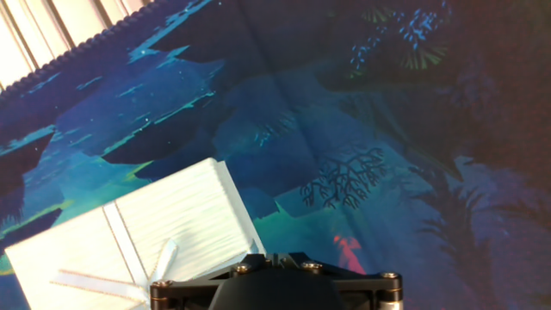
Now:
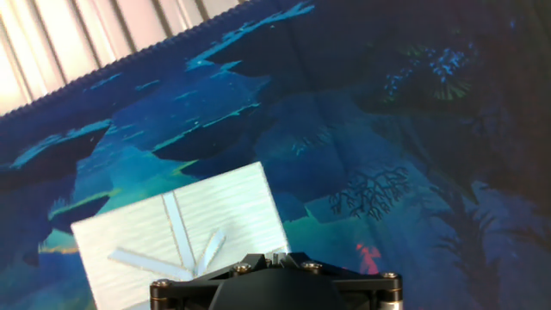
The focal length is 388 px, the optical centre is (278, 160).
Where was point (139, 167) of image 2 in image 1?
[90, 174]
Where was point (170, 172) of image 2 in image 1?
[124, 177]
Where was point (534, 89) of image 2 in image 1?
[515, 48]
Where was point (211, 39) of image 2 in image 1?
[153, 24]
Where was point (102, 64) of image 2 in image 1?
[39, 65]
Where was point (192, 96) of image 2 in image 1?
[139, 91]
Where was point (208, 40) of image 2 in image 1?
[151, 25]
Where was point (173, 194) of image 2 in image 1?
[115, 204]
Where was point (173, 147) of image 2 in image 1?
[124, 149]
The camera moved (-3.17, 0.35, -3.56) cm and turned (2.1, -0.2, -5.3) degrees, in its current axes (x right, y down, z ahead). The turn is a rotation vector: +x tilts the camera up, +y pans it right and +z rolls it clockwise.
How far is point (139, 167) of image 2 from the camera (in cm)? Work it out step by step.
Same point in image 1: (90, 174)
Lens distortion: small
With the camera's turn undone = (90, 174) rotated by (-2.1, 0.2, 5.3) degrees = (90, 171)
Disparity in x = 90 − 139 = -49 px
Pixels from centre = 90 − 278 = -188 px
Depth = (focal length × move right − pixels from centre × move ahead) / disparity = (388 × (-3.17) − (-188) × (-3.56)) / (-49) = (-1229.96 − 669.28) / (-49) = -1899.24 / (-49) = 38.8 cm
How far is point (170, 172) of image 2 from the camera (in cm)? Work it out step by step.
Same point in image 1: (124, 177)
Lens distortion: small
With the camera's turn undone = (124, 177) rotated by (-2.1, 0.2, 5.3) degrees = (124, 177)
Disparity in x = 124 − 170 = -46 px
Pixels from centre = 124 − 278 = -154 px
Depth = (focal length × move right − pixels from centre × move ahead) / disparity = (388 × (-3.17) − (-154) × (-3.56)) / (-46) = (-1229.96 − 548.24) / (-46) = -1778.2 / (-46) = 38.7 cm
